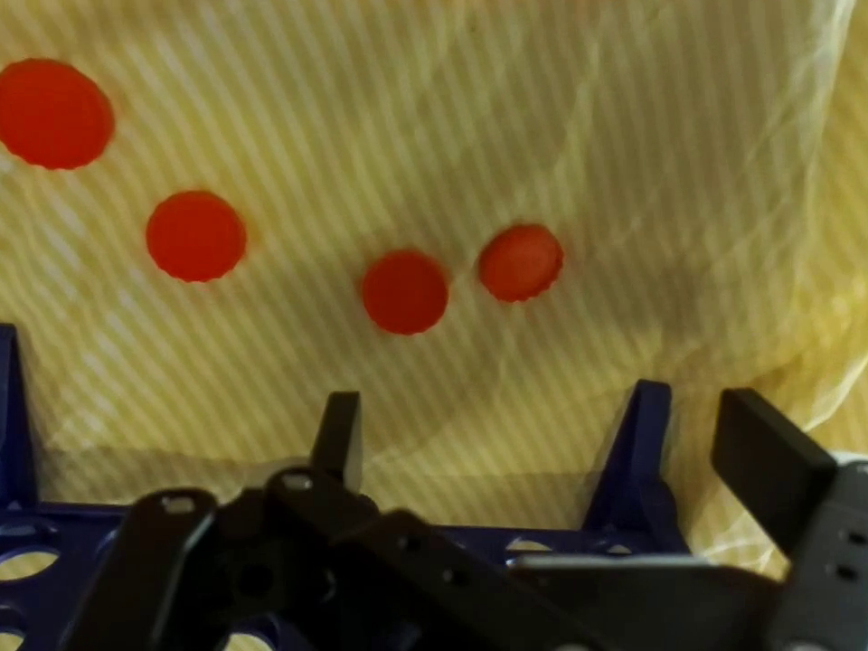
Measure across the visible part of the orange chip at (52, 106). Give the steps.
Physical size: about 3.2 cm
Endpoints: (25, 161), (72, 67)
Apparent size = sqrt((72 - 25)^2 + (161 - 67)^2) = 105 px
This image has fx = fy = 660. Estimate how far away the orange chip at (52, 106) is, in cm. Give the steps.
Distance = focal length * physical size / apparent size = 660 * 3.2 / 105 = 20.1 cm
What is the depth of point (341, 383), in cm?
26.5
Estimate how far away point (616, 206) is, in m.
0.241
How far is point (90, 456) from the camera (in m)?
0.264
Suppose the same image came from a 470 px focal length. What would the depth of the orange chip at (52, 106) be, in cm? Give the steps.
Distance = focal length * physical size / apparent size = 470 * 3.2 / 105 = 14.3 cm
